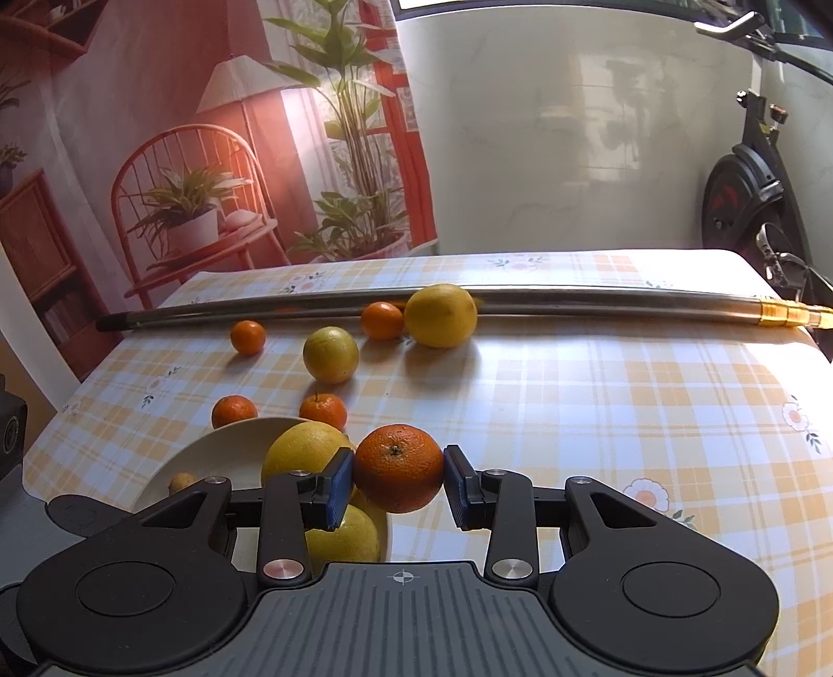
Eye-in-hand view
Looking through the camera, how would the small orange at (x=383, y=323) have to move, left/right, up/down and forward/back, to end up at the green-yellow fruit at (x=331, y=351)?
Left by 1.6 inches / down by 1.0 inches / back by 1.7 inches
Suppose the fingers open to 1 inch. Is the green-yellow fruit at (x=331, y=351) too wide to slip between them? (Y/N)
Y
